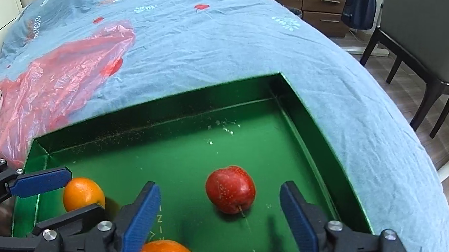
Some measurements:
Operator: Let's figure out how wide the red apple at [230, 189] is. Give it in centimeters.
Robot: Looks like 3.1cm.
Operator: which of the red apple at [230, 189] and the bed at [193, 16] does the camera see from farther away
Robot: The bed, by depth.
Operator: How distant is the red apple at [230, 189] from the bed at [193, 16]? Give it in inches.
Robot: Around 16.6in, point to point.
